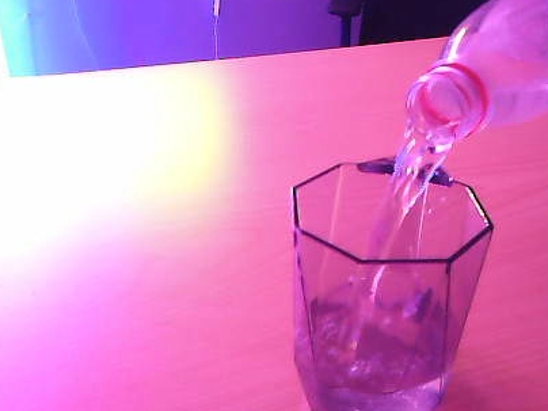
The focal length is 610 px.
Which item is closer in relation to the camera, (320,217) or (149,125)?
(320,217)

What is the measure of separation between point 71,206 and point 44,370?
0.160 metres

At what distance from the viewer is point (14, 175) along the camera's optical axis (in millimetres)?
490

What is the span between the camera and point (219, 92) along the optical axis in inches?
25.42

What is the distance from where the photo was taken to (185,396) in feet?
0.970

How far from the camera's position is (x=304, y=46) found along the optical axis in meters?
2.047

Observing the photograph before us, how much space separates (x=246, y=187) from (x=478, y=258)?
26.3 centimetres

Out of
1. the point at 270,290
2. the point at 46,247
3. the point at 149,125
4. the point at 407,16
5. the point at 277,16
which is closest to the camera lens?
the point at 270,290

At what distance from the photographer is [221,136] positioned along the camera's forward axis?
553 millimetres

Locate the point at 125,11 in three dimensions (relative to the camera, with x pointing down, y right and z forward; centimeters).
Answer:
(-56.0, -42.6, 181.2)

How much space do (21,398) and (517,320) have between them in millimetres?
257

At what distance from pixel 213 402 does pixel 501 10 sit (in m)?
0.220

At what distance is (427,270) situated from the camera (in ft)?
0.697

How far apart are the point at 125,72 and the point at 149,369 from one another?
46.2cm

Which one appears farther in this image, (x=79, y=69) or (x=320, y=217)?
(x=79, y=69)

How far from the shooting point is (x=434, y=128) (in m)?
0.258

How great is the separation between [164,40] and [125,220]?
1562 mm

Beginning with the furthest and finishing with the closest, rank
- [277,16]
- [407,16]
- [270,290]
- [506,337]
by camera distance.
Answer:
[277,16], [407,16], [270,290], [506,337]

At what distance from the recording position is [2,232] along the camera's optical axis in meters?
0.420

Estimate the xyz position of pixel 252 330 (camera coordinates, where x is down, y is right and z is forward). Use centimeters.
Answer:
(6.7, -1.1, 33.4)

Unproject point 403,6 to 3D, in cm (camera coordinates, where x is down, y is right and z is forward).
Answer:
(-57.9, 37.6, 176.2)

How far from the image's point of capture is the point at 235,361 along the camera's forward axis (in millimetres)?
314

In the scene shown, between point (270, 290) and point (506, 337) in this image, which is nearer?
point (506, 337)
